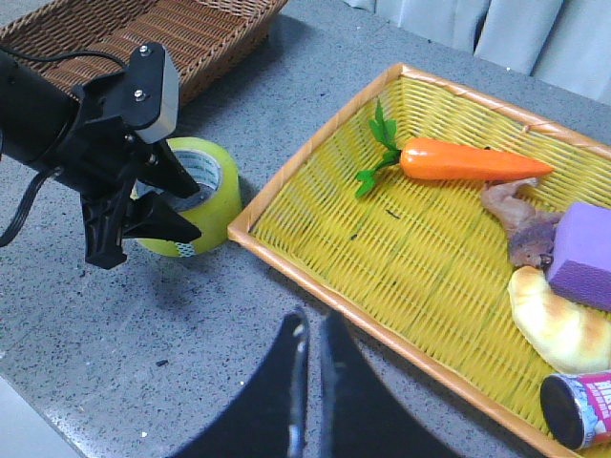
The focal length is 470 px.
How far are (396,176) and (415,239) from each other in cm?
7.9

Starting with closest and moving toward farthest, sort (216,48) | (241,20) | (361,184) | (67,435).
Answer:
(67,435), (361,184), (216,48), (241,20)

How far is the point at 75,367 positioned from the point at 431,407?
27.9cm

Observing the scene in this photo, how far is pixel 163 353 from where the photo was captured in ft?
1.249

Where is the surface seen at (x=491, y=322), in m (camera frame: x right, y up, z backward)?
(0.151, -0.086, -0.390)

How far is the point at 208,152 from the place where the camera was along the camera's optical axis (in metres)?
0.448

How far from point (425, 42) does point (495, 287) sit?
38.8 cm

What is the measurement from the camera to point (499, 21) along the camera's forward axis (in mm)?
578

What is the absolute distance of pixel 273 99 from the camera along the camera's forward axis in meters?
0.576

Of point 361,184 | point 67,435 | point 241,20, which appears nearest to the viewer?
point 67,435

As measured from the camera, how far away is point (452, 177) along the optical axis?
1.520 ft

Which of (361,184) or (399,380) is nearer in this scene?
(399,380)

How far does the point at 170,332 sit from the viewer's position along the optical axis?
1.284ft

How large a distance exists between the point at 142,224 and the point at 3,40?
36.3 cm

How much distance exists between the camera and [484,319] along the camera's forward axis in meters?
0.392

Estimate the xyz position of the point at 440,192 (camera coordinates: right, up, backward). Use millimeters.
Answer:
(133, 27, -475)

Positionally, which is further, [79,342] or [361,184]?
[361,184]

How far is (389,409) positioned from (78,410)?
0.355 metres

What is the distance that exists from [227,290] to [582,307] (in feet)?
0.942

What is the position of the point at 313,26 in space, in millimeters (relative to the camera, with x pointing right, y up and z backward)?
(6, 277, -675)

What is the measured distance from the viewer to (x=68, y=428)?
1.134ft

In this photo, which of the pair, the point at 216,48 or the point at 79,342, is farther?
the point at 216,48

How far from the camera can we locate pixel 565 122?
1.813ft
